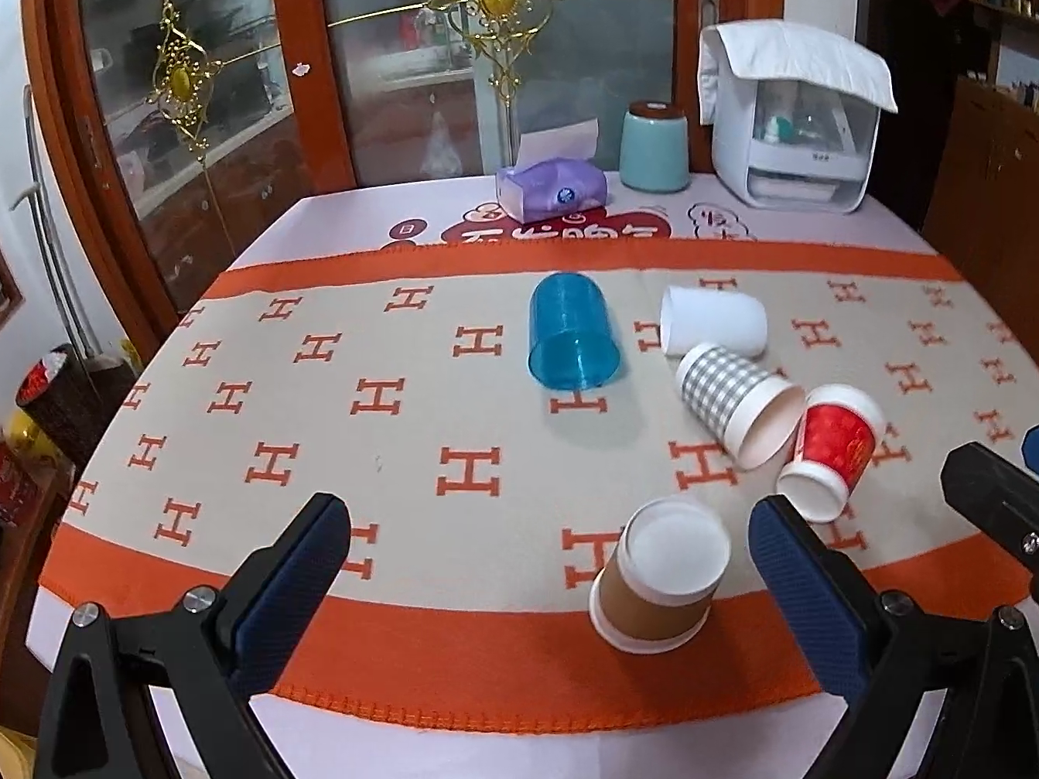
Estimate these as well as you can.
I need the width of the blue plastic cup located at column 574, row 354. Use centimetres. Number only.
6.5
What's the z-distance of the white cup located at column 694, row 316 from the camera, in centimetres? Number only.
38.3
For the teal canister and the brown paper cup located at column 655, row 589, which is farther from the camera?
teal canister
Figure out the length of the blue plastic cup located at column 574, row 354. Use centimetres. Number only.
10.4
